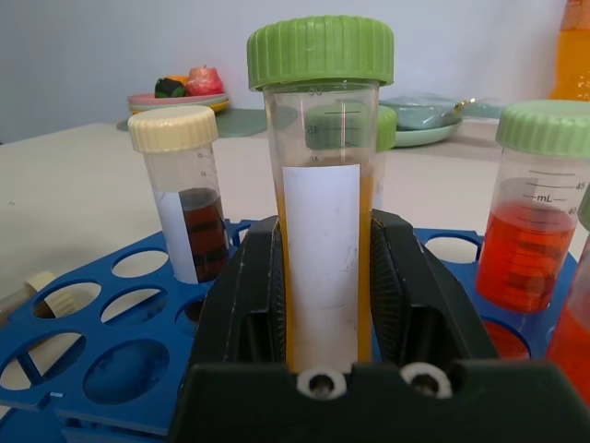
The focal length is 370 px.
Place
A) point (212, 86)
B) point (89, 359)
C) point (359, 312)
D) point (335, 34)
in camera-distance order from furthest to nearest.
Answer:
point (212, 86)
point (89, 359)
point (359, 312)
point (335, 34)

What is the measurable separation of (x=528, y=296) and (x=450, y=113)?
38.0 cm

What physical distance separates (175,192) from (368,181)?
86 mm

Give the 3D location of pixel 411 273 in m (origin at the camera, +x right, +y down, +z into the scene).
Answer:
(0.023, 0.010, 0.070)

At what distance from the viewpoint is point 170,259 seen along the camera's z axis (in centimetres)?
16.1

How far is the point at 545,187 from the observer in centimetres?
12.7

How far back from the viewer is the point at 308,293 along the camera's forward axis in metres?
0.09

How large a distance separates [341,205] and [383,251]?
0.55 inches

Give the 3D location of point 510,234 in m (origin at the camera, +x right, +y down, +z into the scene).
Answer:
(0.082, 0.005, 0.136)

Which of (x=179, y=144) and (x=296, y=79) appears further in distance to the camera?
(x=179, y=144)

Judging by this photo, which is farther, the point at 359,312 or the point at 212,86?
the point at 212,86

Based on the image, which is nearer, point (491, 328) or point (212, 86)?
point (491, 328)

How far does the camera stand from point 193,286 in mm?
156

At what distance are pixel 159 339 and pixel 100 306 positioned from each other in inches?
1.46

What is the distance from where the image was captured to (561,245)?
0.13 m

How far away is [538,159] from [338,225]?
0.289 ft

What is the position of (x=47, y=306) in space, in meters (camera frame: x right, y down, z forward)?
(-0.123, 0.043, 0.179)

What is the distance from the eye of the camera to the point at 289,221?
0.09 meters

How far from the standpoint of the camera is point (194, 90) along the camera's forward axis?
0.71 m

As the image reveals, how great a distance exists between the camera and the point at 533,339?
0.13 metres

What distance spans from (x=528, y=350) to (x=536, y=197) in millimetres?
54

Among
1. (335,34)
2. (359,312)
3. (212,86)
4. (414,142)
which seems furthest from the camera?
(212,86)

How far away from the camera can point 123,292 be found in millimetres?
156
